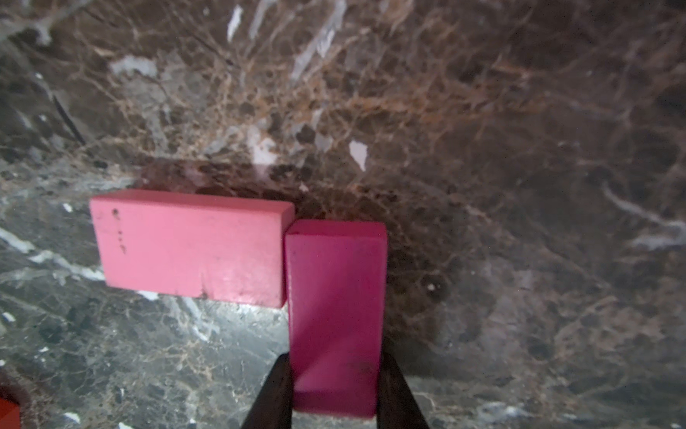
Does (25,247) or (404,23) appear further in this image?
(25,247)

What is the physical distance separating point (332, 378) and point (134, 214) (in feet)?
0.25

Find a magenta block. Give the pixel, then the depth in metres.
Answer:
(334, 312), 0.077 metres

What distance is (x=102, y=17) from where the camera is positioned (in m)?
0.08

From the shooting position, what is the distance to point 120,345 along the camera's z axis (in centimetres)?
10.7

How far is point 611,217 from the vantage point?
0.08 m

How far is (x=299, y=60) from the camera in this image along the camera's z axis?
0.245ft

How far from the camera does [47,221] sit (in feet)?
0.31

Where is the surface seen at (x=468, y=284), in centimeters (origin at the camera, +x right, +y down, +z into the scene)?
(4.1, 2.2, 8.7)

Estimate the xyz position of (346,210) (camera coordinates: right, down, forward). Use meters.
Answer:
(0.001, -0.001, 0.084)

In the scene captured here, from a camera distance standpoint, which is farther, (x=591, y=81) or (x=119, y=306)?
(x=119, y=306)

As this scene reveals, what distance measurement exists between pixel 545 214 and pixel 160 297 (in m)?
0.14

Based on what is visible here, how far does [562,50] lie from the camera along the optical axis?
7.0 centimetres

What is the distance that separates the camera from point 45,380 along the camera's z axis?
117 millimetres

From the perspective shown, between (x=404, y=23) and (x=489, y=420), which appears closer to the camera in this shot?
(x=404, y=23)

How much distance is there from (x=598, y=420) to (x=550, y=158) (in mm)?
92

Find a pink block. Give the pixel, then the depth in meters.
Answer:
(192, 244), 0.075 meters

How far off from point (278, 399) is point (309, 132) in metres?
0.07

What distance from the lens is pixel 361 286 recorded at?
0.07 meters
